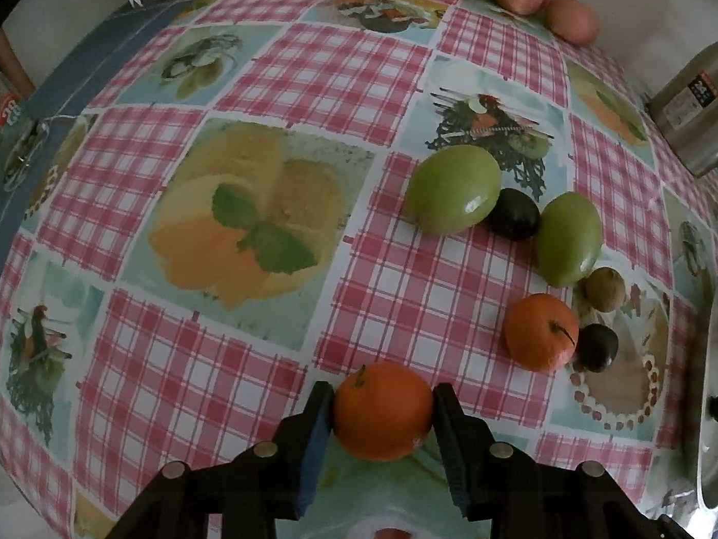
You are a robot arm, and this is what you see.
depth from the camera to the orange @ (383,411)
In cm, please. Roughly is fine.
11
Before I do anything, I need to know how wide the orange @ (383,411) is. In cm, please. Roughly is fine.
4
